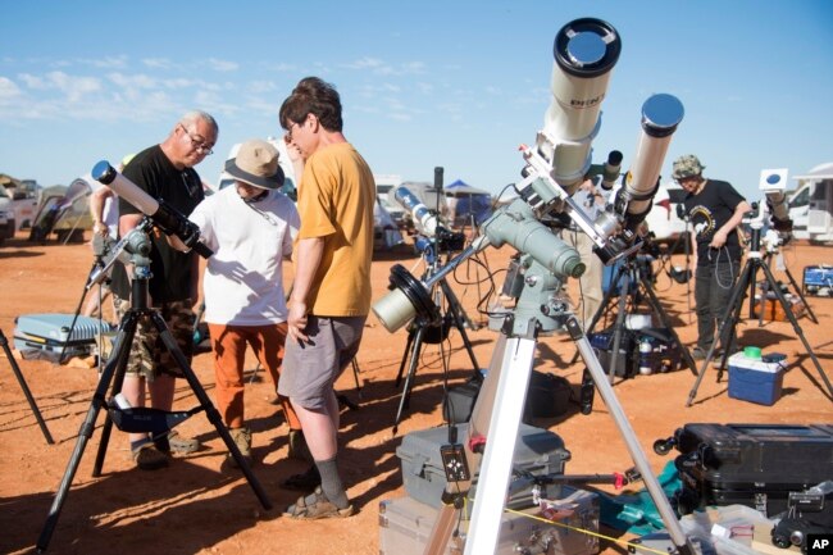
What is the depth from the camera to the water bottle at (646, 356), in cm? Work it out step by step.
Edge pixels: (645, 337), (645, 375)
Real size parallel to the image plane ≈ 38.1 cm
Size in pixels = 375 - 337 = 38 px
Focal length ≈ 710 px
Distance from the camera = focal length * real size / size in pixels = 710 * 38.1 / 38 = 711.9 cm
